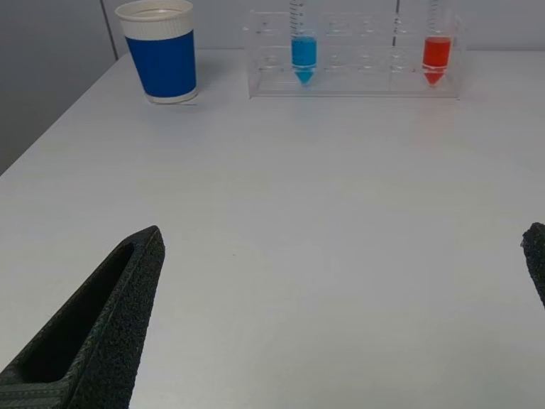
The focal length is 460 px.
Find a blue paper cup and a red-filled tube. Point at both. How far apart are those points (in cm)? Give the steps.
Blue paper cup: at (162, 52), depth: about 46.6 cm
Red-filled tube: at (436, 59), depth: about 50.5 cm
Gap across the image: about 29.0 cm
Depth gap = 50.5 - 46.6 = 3.9 cm
Distance = sqrt(gap across the image^2 + depth gap^2) = sqrt(29.0^2 + 3.9^2) = 29.3 cm
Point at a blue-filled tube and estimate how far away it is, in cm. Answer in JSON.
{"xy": [303, 59], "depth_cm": 50.1}
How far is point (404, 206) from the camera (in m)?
0.359
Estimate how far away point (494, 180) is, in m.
0.386
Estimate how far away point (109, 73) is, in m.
0.581
